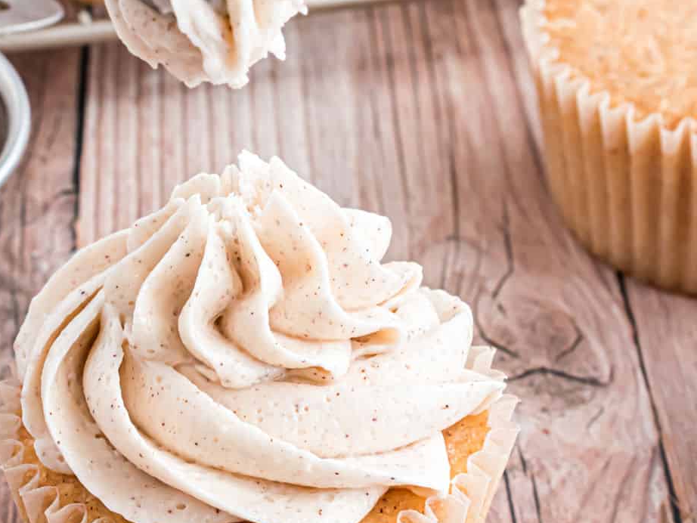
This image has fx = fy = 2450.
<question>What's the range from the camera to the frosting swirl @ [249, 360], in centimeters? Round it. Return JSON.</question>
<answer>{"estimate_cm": 32}</answer>
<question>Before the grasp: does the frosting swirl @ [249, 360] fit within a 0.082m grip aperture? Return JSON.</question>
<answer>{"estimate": true}</answer>
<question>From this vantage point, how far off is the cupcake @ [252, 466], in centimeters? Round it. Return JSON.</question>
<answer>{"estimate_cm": 32}</answer>
